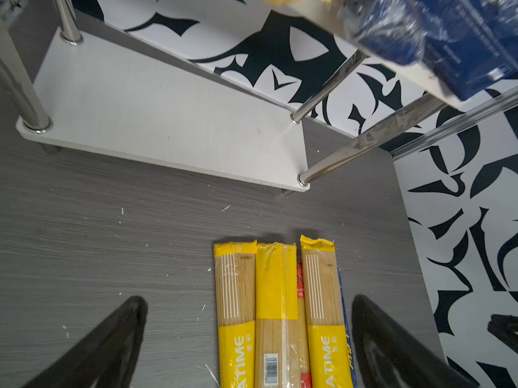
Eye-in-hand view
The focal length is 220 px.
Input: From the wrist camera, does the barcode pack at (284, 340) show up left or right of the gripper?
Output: Right
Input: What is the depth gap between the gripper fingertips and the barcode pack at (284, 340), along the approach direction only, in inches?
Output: Approximately 5.8 inches
